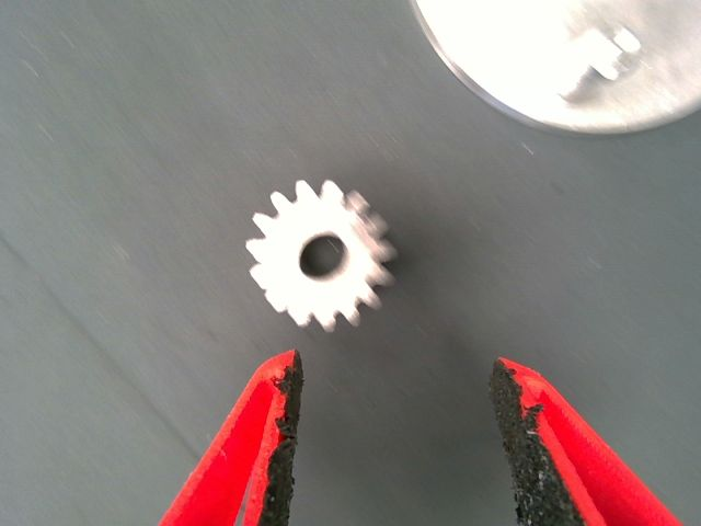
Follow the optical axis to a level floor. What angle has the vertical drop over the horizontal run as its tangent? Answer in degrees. 85 degrees
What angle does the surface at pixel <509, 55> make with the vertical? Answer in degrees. 85 degrees
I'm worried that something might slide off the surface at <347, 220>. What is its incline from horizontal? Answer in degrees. 2 degrees
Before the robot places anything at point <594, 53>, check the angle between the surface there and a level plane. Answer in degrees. 5 degrees
